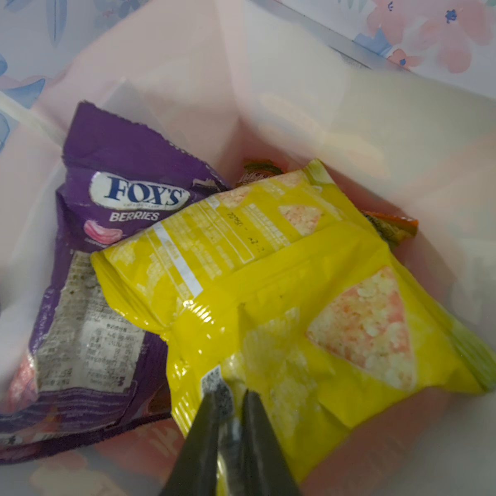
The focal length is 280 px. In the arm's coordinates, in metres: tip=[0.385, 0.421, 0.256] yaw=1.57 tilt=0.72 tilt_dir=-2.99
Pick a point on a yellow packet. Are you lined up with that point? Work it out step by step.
Yellow packet: pixel (284, 308)
Going straight down, the gripper lands at: (227, 406)
Gap right in the picture ≈ 0.021 m
Gap up in the picture ≈ 0.031 m
Picture right, in the arm's axes = (cos(yaw), sin(yaw)) = (cos(1.57), sin(1.57)) = (0.001, 1.000)
Picture up, in the arm's axes = (-sin(yaw), cos(yaw)) = (-1.000, 0.001)
Move = gap right × picture right + gap up × picture up = 0.021 × (0.001, 1.000) + 0.031 × (-1.000, 0.001) = (-0.031, 0.021) m
New position = tip + move = (0.385, 0.421) + (-0.031, 0.021) = (0.354, 0.442) m
Length of the move = √((-0.031)² + 0.021²) = 0.037 m
Lined up (within 0.02 m)? 0.037 ≥ 0.02, so no
